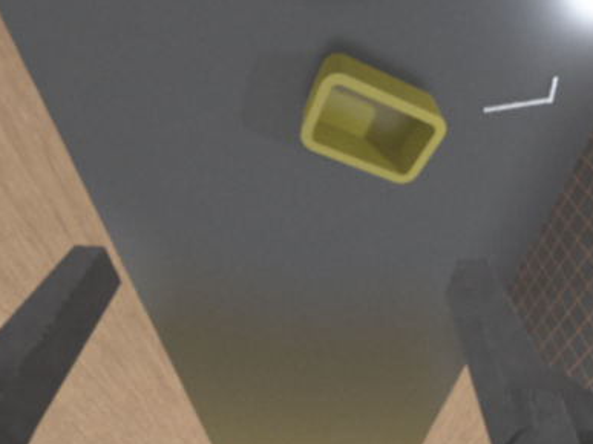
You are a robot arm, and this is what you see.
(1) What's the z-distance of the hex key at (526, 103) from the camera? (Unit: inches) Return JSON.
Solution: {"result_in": 12.3}
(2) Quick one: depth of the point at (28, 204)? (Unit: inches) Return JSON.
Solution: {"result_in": 59.1}
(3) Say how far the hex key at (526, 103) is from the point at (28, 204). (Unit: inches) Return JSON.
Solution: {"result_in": 66.7}
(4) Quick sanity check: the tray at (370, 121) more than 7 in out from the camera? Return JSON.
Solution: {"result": true}
